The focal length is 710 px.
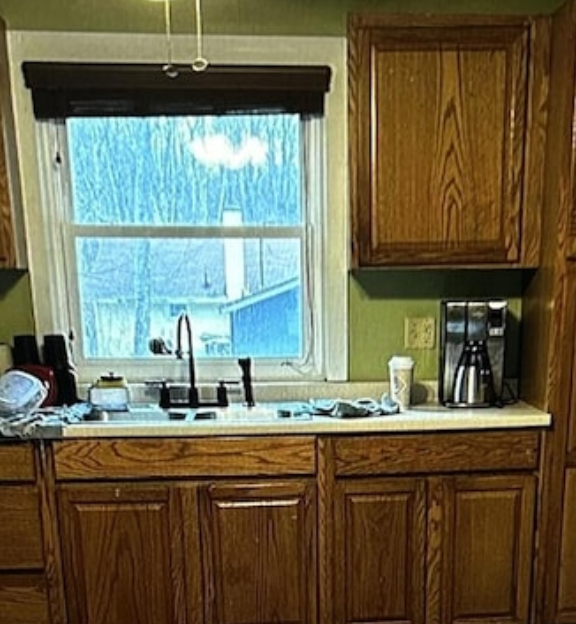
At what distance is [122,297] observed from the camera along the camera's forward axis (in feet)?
9.34

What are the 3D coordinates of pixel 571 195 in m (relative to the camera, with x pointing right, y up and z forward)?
(0.93, 0.38, 2.26)

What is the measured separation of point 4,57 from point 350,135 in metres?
1.26

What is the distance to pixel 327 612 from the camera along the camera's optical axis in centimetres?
249

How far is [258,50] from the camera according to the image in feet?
8.67

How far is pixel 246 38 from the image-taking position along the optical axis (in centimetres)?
264

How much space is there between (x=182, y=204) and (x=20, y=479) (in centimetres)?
115

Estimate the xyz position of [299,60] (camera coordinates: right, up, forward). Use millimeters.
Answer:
(48, 932, 2647)

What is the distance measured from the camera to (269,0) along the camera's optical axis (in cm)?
262

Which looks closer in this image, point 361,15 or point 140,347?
point 361,15

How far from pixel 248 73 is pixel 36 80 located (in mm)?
755

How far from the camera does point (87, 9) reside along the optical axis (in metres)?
2.64

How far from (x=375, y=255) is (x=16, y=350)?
141cm

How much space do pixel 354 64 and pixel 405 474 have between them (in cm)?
142

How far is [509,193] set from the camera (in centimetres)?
246

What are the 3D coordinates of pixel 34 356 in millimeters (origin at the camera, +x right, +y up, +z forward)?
(-957, -170, 2754)

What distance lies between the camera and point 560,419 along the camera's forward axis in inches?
93.3

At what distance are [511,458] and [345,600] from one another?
77 centimetres

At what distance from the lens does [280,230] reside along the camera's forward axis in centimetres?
279
